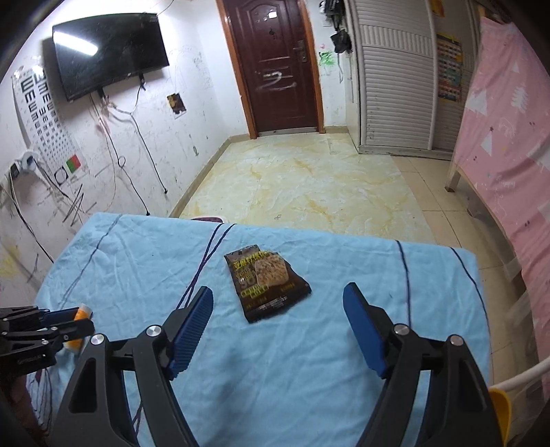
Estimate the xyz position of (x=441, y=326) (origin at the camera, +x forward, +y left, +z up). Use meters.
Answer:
(0.100, -0.113, -0.062)

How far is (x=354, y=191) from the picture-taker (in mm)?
1405

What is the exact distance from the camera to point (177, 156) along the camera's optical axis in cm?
149.7

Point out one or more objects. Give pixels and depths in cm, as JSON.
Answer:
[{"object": "dark snack wrapper", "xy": [267, 285], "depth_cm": 13.9}, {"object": "blue sheet", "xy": [309, 378], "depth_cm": 10.2}]

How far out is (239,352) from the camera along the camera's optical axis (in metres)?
0.120

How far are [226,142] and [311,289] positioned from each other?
2.577 meters

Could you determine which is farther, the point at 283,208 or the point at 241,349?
the point at 283,208

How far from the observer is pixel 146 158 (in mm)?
1156

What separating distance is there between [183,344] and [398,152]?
7.109 feet

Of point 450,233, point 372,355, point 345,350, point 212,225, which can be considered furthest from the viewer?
point 450,233

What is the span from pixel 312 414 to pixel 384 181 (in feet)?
5.458

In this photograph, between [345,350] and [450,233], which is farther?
[450,233]

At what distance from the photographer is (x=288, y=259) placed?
165 mm

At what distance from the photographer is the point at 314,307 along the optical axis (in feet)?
0.440

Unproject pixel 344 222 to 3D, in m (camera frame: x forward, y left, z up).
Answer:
(1.215, -0.409, 0.071)

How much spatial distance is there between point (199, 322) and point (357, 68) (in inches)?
74.38

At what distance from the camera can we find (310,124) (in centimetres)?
222.9

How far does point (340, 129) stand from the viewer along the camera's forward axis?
2182mm
